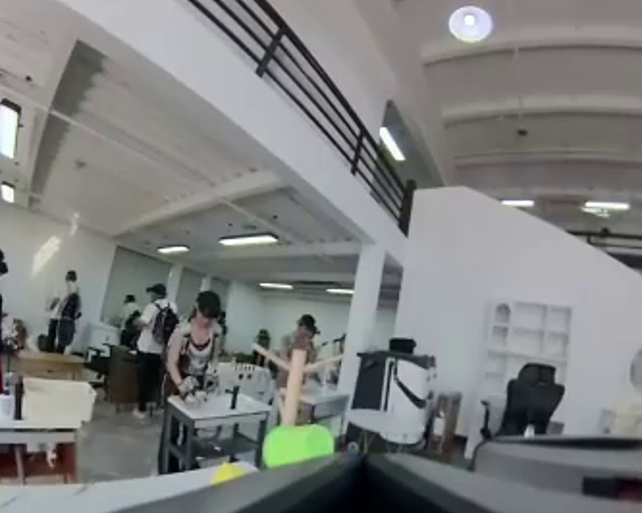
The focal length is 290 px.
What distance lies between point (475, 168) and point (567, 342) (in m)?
5.607

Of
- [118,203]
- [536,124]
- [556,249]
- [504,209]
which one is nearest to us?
[556,249]

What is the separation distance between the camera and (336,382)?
11.190 ft

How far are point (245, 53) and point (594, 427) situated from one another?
5.194 meters

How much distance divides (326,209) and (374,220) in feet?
2.656

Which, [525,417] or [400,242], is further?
[400,242]

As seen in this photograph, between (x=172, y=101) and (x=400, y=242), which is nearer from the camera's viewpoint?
(x=172, y=101)

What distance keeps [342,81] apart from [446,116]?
11.297ft

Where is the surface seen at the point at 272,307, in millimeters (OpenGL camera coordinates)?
(-1055, -1086, -6221)

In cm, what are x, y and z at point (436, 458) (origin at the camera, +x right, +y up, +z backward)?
(121.9, -215.0, -248.4)

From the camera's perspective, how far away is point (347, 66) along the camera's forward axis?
350.8 centimetres

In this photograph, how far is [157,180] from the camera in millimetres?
3514

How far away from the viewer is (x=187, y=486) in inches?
18.90

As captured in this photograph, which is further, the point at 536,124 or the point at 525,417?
the point at 536,124

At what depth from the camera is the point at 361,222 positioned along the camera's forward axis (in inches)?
129.90

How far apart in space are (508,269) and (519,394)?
2062mm

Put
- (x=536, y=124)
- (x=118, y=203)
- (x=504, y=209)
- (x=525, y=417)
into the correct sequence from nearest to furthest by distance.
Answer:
(x=525, y=417) < (x=504, y=209) < (x=118, y=203) < (x=536, y=124)

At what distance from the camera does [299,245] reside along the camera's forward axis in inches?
196.94

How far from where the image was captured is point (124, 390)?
316.1 cm

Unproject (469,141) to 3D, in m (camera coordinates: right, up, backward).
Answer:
(3.421, 2.849, -6.325)

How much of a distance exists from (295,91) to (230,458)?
3.480 metres

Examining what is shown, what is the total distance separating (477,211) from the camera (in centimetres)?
398.0

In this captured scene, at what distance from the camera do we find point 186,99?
1.764 m
